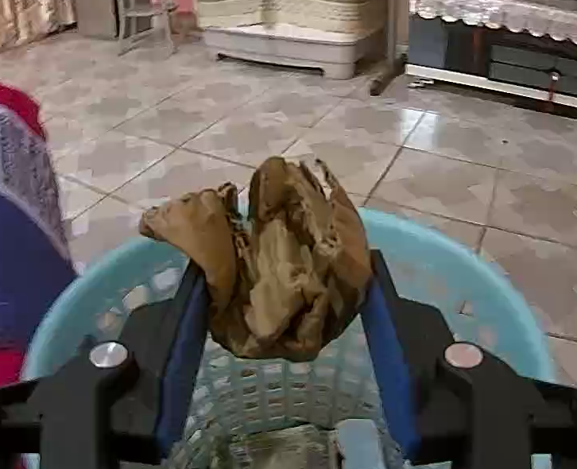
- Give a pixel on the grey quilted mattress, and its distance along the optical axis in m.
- I can't answer that: there isn't a grey quilted mattress in the photo.
- Tell me the distance between the camera and the spot at pixel (191,125). Measure in m.
- 1.57 meters, roughly.
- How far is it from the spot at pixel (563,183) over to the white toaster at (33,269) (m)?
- This image doesn't seem to have a white toaster in it.
- Is the spot at pixel (558,39) farther from the camera than the wad at (282,258), or is it the other way around?
- The spot at pixel (558,39) sits farther back.
- Can you see the basket? Answer yes or no.
- yes
